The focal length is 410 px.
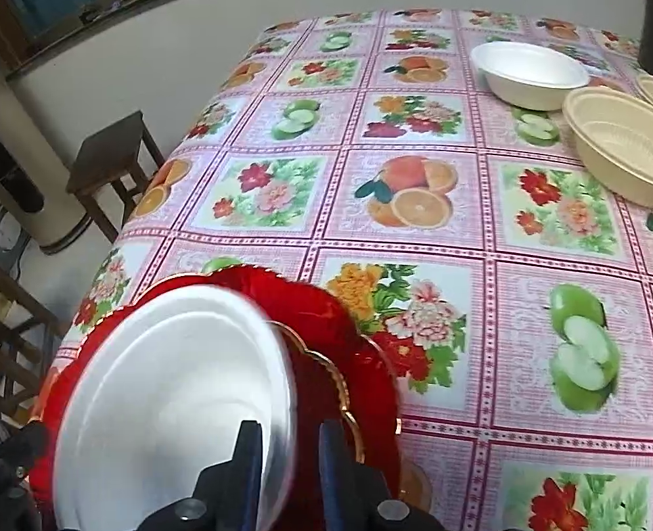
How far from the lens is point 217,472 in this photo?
87mm

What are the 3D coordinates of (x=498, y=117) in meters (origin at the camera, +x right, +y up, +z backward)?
(0.174, 0.154, -0.363)

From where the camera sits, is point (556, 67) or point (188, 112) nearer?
point (556, 67)

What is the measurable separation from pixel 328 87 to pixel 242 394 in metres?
0.394

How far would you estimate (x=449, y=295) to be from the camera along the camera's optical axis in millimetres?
242

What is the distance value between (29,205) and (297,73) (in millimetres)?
1619

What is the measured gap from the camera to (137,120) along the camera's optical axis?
4.169ft

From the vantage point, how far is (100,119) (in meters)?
1.570

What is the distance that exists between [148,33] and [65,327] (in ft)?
3.850

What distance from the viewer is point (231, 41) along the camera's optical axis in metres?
1.288

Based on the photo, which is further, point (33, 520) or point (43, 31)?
point (43, 31)

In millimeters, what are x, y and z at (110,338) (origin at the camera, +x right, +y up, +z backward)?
(-110, -34, -183)

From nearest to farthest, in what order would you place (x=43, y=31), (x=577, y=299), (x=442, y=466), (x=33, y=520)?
(x=33, y=520) < (x=442, y=466) < (x=577, y=299) < (x=43, y=31)

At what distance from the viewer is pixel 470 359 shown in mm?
212

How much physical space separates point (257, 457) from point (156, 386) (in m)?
0.114

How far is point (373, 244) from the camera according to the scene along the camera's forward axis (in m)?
0.281

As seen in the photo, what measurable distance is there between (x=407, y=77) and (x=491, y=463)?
0.419 meters

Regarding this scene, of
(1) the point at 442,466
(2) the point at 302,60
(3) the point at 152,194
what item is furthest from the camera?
(2) the point at 302,60

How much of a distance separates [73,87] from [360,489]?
6.400 ft

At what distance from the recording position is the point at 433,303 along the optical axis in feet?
0.789

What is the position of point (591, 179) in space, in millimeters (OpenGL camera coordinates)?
(227, 83, -289)

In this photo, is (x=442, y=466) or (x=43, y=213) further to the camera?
(x=43, y=213)

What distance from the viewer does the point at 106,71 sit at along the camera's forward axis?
1382 mm
